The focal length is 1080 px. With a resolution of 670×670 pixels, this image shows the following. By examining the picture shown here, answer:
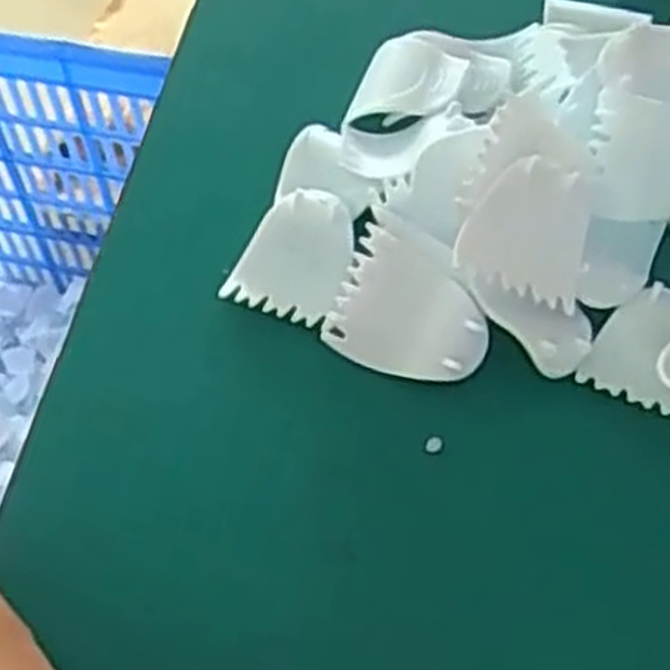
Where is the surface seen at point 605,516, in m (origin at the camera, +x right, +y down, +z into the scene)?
(0.079, 0.053, 0.322)

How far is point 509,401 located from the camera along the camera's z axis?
33.6 cm

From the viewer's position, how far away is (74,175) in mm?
1019

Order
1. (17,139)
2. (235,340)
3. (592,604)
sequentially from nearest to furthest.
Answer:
(592,604)
(235,340)
(17,139)

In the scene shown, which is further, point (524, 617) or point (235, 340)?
point (235, 340)

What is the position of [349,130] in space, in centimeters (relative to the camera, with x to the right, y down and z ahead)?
(0.5, -7.3, 38.7)

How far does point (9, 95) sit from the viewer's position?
92.9cm

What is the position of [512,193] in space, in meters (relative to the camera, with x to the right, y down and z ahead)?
(0.055, -0.044, 0.339)

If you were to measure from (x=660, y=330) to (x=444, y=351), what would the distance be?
0.069 meters

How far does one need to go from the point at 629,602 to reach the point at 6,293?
95.7cm

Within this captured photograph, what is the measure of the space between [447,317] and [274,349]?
5.6 centimetres

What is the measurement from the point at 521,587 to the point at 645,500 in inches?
1.76

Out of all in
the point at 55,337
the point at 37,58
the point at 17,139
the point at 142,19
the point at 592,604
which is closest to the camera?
the point at 592,604

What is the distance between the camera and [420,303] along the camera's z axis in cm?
33.8

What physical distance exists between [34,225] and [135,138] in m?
0.217

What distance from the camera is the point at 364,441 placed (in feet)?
1.092

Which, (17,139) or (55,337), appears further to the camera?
(55,337)

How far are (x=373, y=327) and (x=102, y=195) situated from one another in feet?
2.447

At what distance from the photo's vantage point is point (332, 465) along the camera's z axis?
0.331 meters

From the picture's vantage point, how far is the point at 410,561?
0.321 m

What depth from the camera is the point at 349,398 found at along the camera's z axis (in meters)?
0.337

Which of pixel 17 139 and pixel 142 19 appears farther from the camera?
pixel 142 19

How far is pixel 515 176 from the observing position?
1.107 ft
